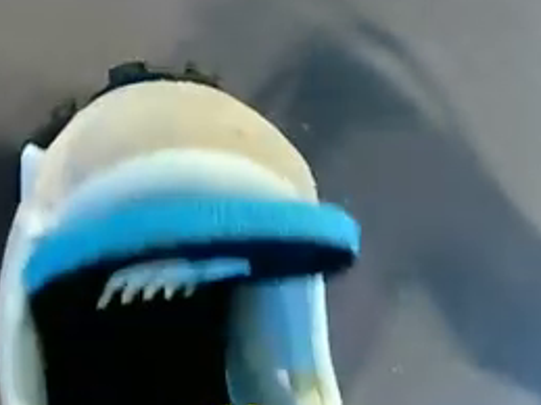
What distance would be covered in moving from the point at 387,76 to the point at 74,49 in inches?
5.84

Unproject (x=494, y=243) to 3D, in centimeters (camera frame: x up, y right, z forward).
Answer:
(-2.3, 14.1, 25.2)

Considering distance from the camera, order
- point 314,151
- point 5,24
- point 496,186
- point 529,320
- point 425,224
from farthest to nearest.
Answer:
point 529,320, point 496,186, point 425,224, point 314,151, point 5,24

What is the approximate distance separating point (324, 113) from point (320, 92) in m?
0.010

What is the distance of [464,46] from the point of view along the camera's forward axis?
23.4 centimetres

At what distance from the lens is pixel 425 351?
0.776 feet

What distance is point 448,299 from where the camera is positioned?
239 millimetres

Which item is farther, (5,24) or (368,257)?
(368,257)

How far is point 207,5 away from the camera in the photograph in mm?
178

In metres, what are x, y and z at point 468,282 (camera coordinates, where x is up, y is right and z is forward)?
(-0.046, 0.121, 0.246)

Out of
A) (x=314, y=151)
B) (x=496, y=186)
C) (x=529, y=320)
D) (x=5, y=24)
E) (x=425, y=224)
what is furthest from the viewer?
(x=529, y=320)

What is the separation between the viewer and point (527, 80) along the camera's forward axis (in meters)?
0.259

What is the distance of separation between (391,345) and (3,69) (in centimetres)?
23.2

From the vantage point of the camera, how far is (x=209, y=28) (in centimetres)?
17.9

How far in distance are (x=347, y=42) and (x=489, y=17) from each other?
0.393ft

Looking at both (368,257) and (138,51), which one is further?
(368,257)

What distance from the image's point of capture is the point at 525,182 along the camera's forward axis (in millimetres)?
261

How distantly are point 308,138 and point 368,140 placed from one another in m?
0.033

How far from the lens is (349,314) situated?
0.214 m

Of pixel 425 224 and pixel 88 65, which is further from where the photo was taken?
pixel 425 224

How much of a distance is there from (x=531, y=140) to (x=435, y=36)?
0.344 feet

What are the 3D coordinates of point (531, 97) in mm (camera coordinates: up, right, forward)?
(77, 181, 261)

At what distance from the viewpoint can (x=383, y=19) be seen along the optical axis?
8.33 inches
